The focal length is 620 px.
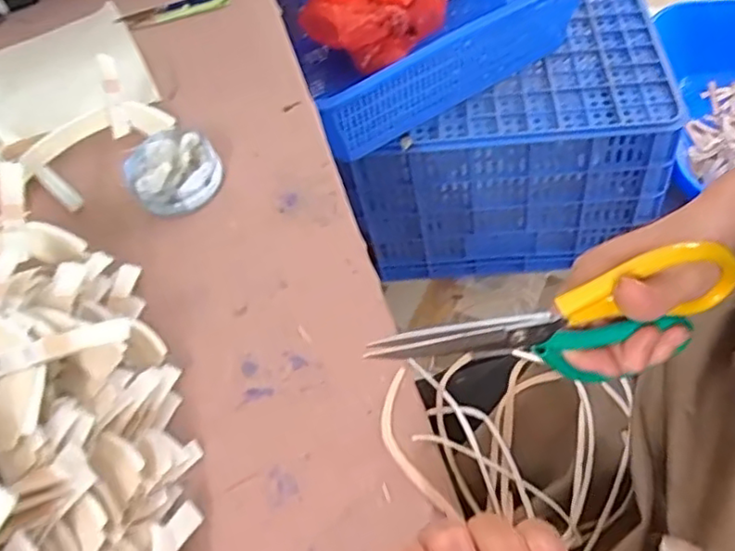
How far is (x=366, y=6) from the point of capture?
95.6 centimetres

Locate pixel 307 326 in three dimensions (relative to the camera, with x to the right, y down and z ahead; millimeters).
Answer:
(-40, 34, 434)

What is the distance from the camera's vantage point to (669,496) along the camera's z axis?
0.362m

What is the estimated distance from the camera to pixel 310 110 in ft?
1.834

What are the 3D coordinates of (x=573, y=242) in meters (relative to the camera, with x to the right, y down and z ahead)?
(0.391, -0.063, 1.152)

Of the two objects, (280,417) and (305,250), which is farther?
(305,250)

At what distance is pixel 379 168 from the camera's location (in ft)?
3.328

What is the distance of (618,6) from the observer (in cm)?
106.4

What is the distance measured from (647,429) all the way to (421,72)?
620 mm

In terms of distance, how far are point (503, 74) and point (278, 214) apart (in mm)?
636

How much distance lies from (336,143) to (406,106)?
0.121 meters

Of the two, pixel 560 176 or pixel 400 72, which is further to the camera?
pixel 560 176

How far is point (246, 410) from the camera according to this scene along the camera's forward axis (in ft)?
1.346

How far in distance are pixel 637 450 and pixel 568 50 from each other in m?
0.820

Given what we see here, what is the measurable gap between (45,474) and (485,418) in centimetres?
26.4

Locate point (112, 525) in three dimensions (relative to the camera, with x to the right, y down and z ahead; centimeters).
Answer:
(-12.4, 12.2, 32.9)

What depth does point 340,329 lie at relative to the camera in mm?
430

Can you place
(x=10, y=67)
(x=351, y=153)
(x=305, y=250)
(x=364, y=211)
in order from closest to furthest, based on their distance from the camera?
1. (x=305, y=250)
2. (x=10, y=67)
3. (x=351, y=153)
4. (x=364, y=211)

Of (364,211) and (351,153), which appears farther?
(364,211)

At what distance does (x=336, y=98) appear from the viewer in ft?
2.603

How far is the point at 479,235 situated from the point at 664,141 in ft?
1.189

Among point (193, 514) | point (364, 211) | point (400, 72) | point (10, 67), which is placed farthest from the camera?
point (364, 211)

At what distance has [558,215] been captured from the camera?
1097 millimetres
